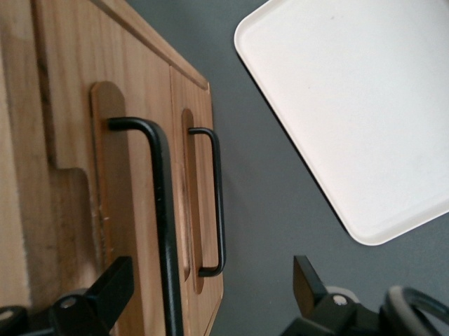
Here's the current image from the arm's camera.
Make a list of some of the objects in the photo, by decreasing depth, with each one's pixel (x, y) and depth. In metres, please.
- white tray: [360, 88]; 0.377 m
- wooden cabinet: [76, 197]; 0.130 m

